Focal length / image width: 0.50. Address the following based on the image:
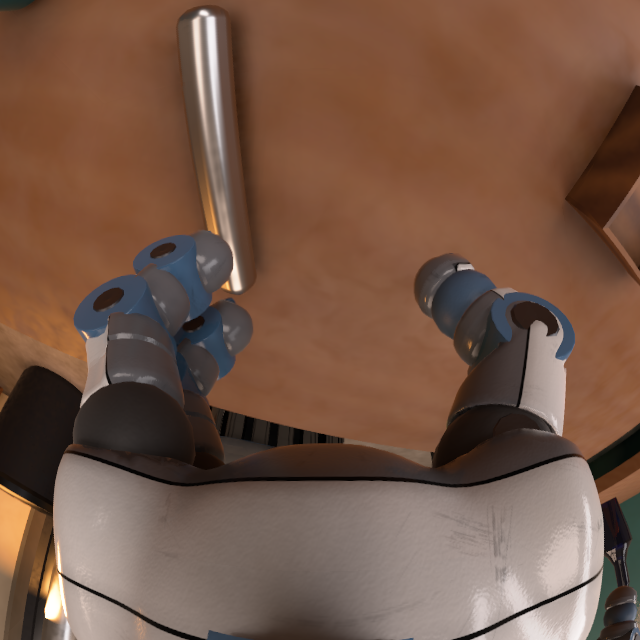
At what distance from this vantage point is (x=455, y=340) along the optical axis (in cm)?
8.9

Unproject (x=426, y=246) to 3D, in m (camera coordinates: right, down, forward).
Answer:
(0.056, -0.039, 0.160)

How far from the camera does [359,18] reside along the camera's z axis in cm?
8.7

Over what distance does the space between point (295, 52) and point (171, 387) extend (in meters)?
0.129

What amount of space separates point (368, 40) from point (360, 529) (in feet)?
0.491

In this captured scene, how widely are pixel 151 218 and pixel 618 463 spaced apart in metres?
3.357

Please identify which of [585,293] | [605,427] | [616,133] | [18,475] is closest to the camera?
[616,133]

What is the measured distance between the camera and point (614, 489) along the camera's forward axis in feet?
2.325

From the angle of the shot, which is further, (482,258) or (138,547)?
(482,258)

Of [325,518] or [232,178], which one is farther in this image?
[232,178]

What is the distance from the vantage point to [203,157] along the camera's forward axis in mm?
111

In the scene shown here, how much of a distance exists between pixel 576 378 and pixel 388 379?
204mm

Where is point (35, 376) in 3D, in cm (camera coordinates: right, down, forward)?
(-196.2, 39.0, 156.9)

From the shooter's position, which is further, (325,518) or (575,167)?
(575,167)

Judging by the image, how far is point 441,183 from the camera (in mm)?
136

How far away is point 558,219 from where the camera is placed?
141mm

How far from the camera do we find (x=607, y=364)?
0.231 metres

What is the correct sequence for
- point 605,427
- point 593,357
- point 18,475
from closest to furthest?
point 593,357 < point 605,427 < point 18,475

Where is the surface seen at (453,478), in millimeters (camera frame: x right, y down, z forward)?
(19, 23, 40)

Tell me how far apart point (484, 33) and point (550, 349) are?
0.131m

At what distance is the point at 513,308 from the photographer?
0.075 meters

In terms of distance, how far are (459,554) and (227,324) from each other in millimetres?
102

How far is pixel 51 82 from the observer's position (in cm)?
8.9
